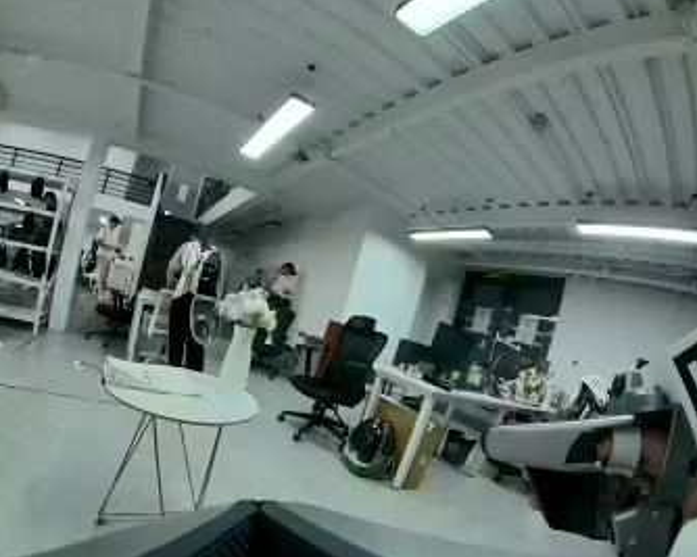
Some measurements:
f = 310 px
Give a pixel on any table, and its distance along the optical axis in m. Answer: (209, 409), 0.7 meters
